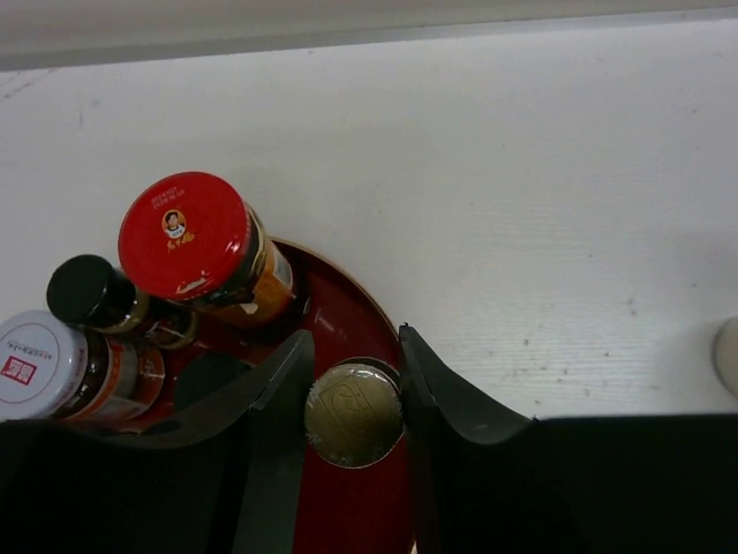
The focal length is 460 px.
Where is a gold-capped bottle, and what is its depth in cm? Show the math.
Location: (353, 413)
Endpoints: (346, 359), (359, 467)
Size in the image = √((359 − 346)² + (467 − 359)²) = 109 px
Physical size ≈ 3.0 cm
Distance from the camera = focal length × physical size ÷ size in the image = 460 × 3.0 ÷ 109 = 12.7 cm
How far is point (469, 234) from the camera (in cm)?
34.2
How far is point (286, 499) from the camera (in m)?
0.104
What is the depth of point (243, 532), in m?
0.073
